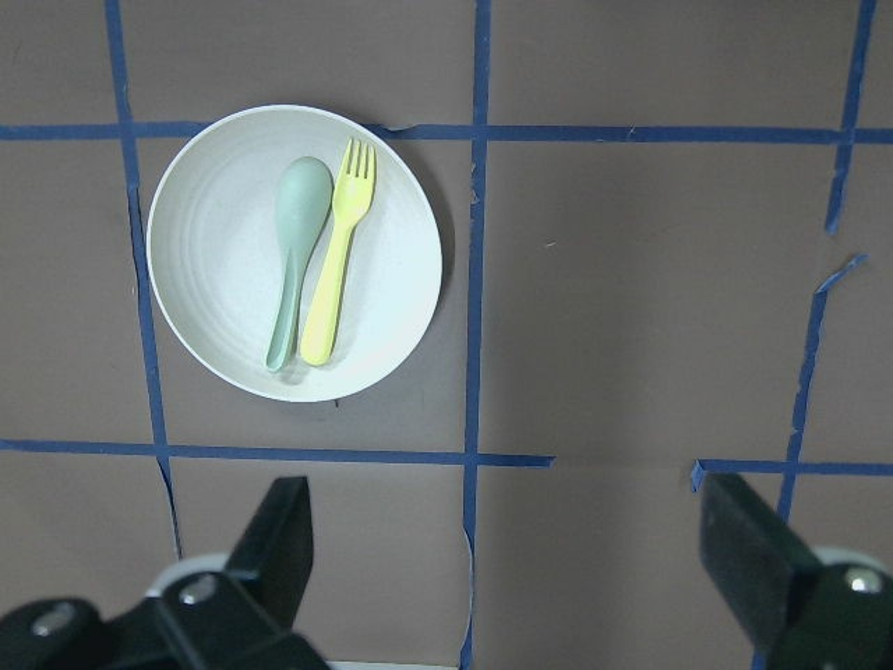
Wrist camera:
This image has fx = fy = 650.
Which way to the plate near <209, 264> from the tool tip, left or right?
=> left
how far do I still have to push forward to be even with the plate
(in inches)
=> 12.3 inches
To reach the fork, how far do I go left or right, up or down, forward or back, in inches?
=> left: 4.1 inches, then up: 1.1 inches, then forward: 11.9 inches
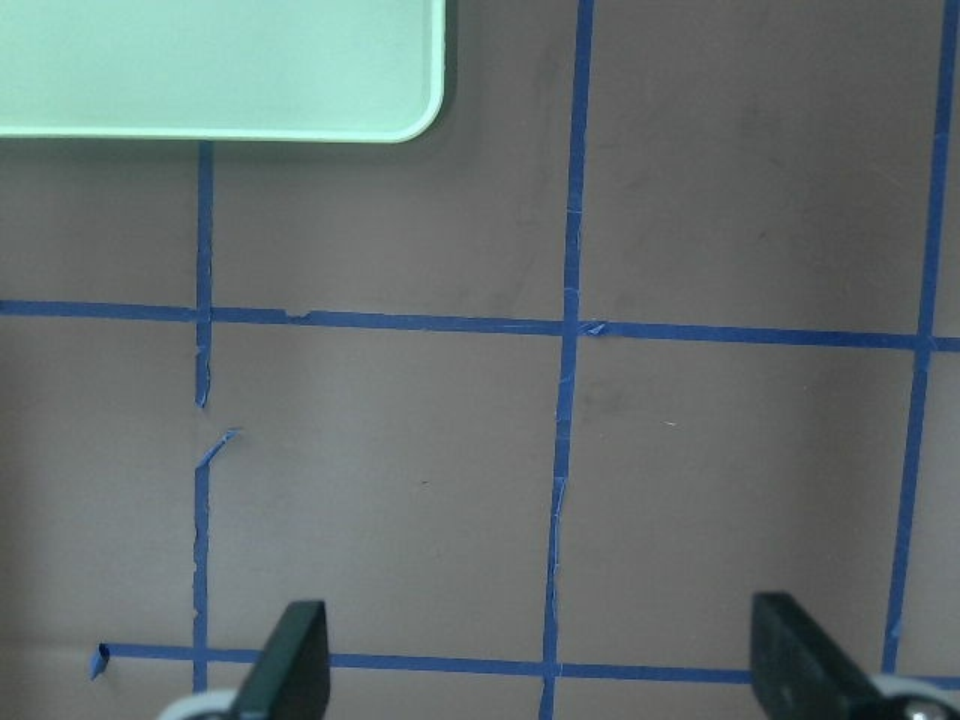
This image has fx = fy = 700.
Which way to the mint-green rectangular tray near <210, 68> from the tool tip, left or right?
=> left
how far do I still have to push forward to be even with the mint-green rectangular tray near <210, 68>
(in inches)
=> 12.1 inches
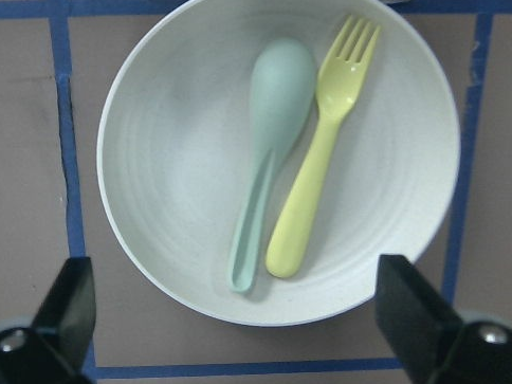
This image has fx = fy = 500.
Which way to the plate near <170, 162> from the tool tip, left or right?
=> left
how far do I still have to push forward to be even with the fork near <317, 162>
(in inches)
=> 5.2 inches
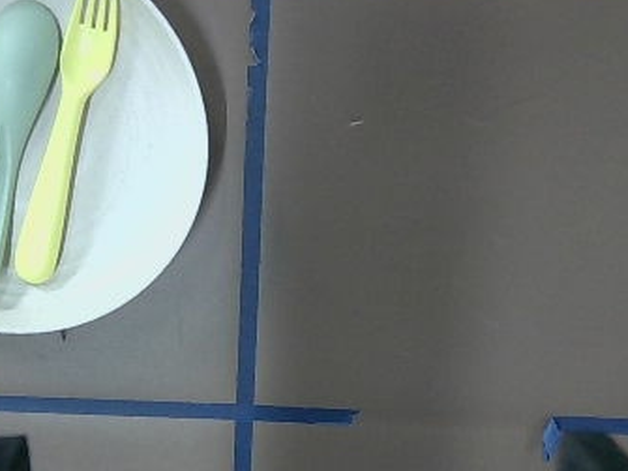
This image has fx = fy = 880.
Which way to the pale-yellow fork from the tool tip, left or right?
=> left
how far do I still have to push forward to be even with the grey-green spoon
(in inches)
=> 11.5 inches
